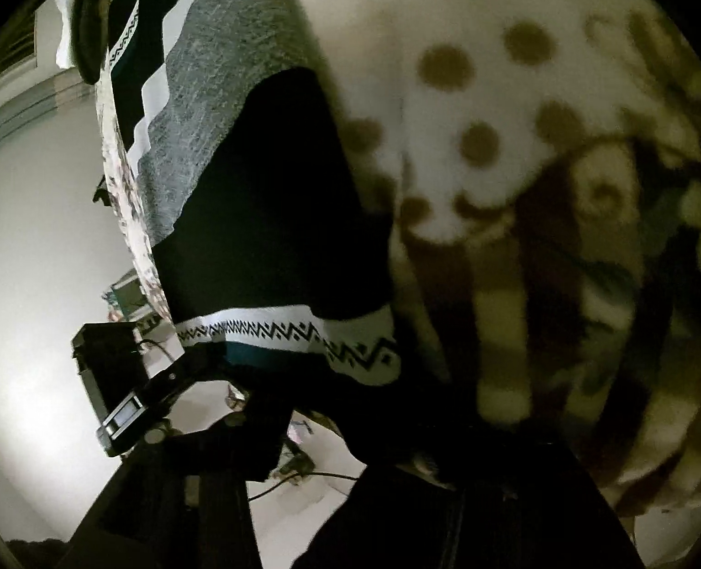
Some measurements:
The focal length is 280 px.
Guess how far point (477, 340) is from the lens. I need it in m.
The depth is 0.076 m.
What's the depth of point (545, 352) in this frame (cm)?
It's roughly 6.5 cm from the lens.
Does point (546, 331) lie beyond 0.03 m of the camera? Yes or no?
yes
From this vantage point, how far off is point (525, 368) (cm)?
6.9 cm.
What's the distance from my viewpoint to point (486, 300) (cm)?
The depth is 7.0 cm.
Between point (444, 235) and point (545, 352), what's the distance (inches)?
Best guess: 1.7 in.
